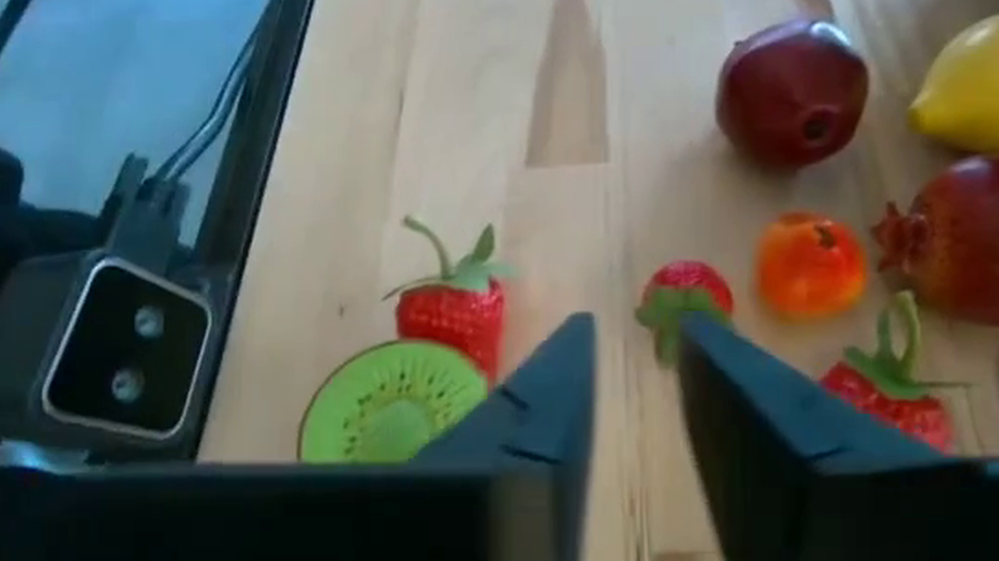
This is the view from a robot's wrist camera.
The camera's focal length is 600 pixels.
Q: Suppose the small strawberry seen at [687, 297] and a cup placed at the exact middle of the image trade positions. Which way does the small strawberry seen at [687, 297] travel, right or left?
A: Left.
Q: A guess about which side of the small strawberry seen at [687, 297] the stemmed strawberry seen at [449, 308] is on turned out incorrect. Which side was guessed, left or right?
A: Right.
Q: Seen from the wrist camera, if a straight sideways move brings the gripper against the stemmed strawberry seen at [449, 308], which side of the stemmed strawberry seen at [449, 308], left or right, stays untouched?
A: Left.
